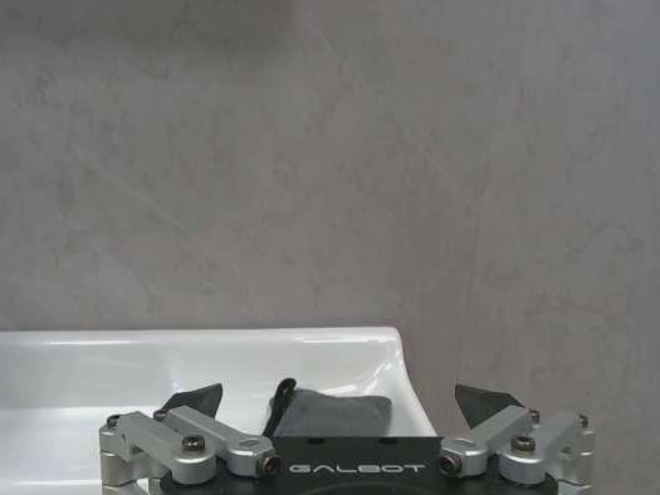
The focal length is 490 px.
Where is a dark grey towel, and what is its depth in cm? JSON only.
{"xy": [314, 415], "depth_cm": 39.7}
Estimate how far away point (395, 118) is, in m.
0.44
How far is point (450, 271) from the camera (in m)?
0.50
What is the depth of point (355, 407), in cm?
41.4
